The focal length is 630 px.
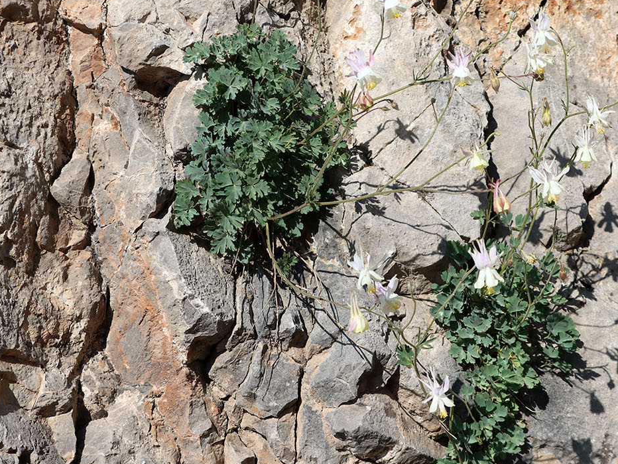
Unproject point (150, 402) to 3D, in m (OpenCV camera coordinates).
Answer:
(-0.93, 1.01, 3.87)

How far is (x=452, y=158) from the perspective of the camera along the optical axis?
4201mm

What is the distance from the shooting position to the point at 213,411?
3889 mm

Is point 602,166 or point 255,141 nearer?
point 255,141

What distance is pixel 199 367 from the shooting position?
394cm

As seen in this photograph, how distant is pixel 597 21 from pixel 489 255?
2.62m

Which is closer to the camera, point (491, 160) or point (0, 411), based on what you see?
point (0, 411)

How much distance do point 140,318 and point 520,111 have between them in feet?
9.73

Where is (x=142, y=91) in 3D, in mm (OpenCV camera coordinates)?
(-1104, -942, 4282)

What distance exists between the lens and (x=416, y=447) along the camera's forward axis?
3.86 m

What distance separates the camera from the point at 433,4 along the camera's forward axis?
15.1ft

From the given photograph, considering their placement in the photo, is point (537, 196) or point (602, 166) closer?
point (537, 196)

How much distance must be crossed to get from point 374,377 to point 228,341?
36.6 inches

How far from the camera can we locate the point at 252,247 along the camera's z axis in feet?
13.3

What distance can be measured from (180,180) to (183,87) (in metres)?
0.72

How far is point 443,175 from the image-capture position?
4.20 m

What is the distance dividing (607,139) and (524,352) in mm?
1838

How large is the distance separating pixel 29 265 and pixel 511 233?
3.00 metres

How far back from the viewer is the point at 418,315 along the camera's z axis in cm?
415

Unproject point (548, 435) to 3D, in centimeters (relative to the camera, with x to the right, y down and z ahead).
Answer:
(153, 129, 395)

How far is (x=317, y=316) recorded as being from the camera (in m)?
4.04
